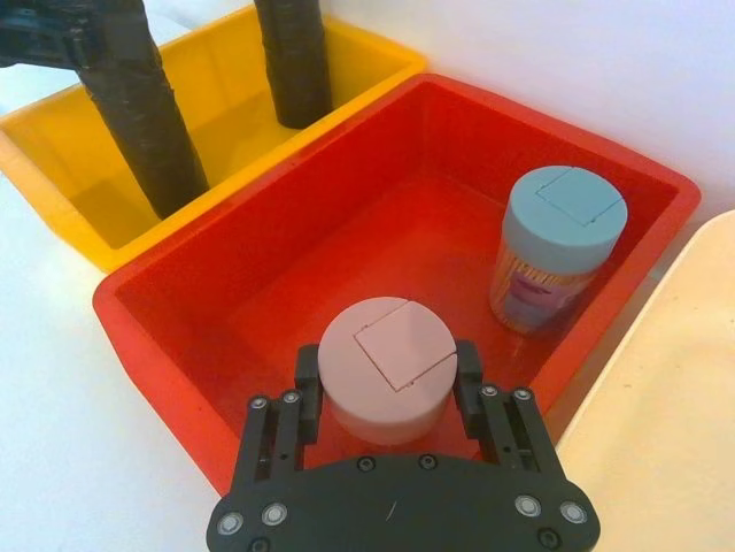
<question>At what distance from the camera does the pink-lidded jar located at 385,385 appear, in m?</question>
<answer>Approx. 0.155 meters.</answer>
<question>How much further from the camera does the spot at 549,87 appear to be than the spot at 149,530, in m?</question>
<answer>Approx. 0.053 meters.</answer>
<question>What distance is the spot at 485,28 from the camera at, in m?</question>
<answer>Approx. 0.269 meters.</answer>
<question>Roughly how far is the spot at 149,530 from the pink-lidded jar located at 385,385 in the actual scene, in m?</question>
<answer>Approx. 0.148 meters.</answer>
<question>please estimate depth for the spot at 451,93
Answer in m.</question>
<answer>Approx. 0.279 meters.</answer>
